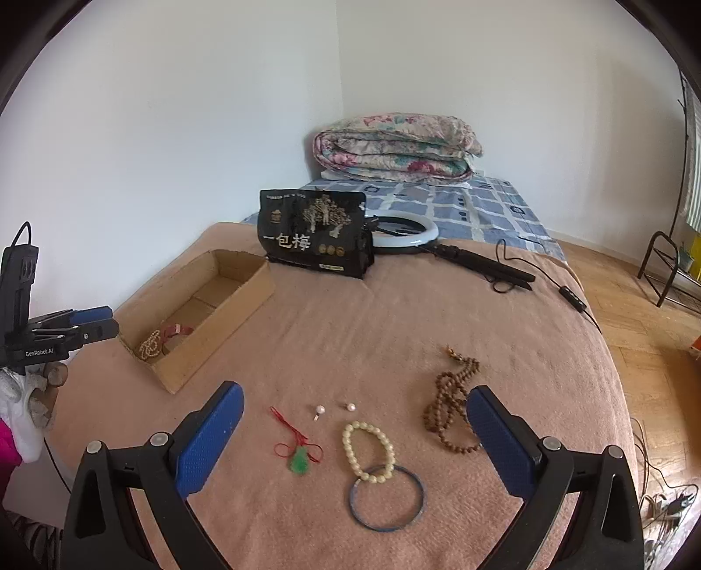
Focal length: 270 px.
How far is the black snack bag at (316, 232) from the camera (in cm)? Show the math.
Actual span: about 15.0 cm
Edge pixels: (313, 270), (320, 189)
Apparent span = sqrt((320 - 313)^2 + (270 - 189)^2) = 81 px
Distance from the camera = focal length * actual span / apparent span = 270 * 15.0 / 81 = 50.0 cm
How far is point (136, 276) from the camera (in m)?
0.510
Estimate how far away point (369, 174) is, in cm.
111.5
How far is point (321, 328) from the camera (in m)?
0.384
